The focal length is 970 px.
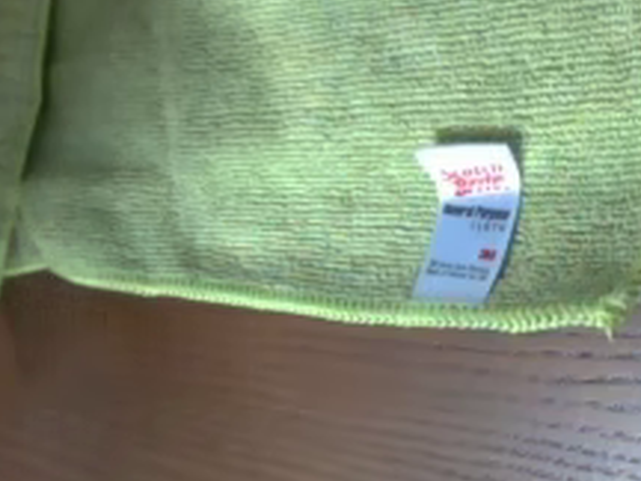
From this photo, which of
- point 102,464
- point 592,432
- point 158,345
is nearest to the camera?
point 592,432

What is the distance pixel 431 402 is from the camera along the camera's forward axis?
0.750ft

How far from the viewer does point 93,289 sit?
0.311 m

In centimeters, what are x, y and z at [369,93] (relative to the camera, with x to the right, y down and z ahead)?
(1.1, -3.5, 22.7)

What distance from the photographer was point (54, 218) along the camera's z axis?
1.016ft

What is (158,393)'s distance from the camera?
0.964 ft

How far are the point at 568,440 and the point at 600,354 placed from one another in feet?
0.068

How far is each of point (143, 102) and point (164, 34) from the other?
0.072ft

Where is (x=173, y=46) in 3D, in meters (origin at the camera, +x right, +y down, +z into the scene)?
(-0.043, -0.056, 0.274)

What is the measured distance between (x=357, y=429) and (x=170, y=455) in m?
0.075

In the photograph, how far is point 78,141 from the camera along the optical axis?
1.003ft

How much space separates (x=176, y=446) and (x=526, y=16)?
0.166 meters

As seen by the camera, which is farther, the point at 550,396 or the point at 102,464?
the point at 102,464

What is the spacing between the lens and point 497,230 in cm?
20.7

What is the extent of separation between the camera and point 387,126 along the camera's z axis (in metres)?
0.224

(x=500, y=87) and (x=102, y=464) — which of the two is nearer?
(x=500, y=87)

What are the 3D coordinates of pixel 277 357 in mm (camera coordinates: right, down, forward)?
(-12, 31, 259)

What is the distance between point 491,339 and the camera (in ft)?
0.709

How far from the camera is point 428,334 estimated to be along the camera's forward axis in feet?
0.746

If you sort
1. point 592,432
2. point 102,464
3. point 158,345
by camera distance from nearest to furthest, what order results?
point 592,432 < point 158,345 < point 102,464

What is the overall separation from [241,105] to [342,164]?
0.039 metres

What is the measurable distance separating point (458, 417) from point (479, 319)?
0.095 ft
